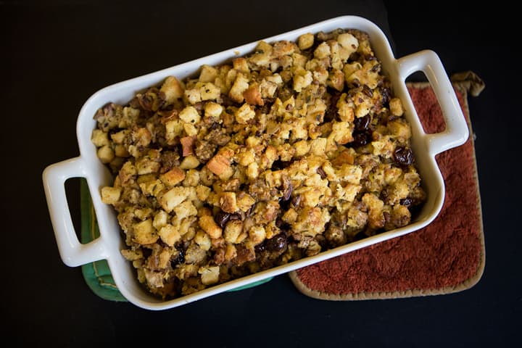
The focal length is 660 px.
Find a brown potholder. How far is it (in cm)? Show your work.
Location: (424, 246)
Endpoints: (367, 299), (483, 83)
Size in pixels = √((483 − 367)² + (299 − 83)²) = 245 px
True size ≈ 24.8 cm
Depth = focal length × true size ÷ size in pixels = 660 × 24.8 ÷ 245 = 66.8 cm
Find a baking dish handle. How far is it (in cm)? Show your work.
Location: (64, 217)
Endpoints: (55, 163), (80, 264)
Size in pixels = √((80 − 55)² + (264 − 163)²) = 104 px
True size ≈ 8.8 cm
Depth = focal length × true size ÷ size in pixels = 660 × 8.8 ÷ 104 = 55.8 cm
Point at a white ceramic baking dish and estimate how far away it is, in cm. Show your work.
Location: (182, 71)
Endpoints: (51, 219), (457, 103)
Size in pixels = √((457 − 51)² + (219 − 103)²) = 422 px
True size ≈ 36.5 cm
Depth = focal length × true size ÷ size in pixels = 660 × 36.5 ÷ 422 = 57.1 cm
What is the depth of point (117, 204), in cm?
57.6
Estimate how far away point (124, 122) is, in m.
0.592
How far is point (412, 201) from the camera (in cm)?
57.8
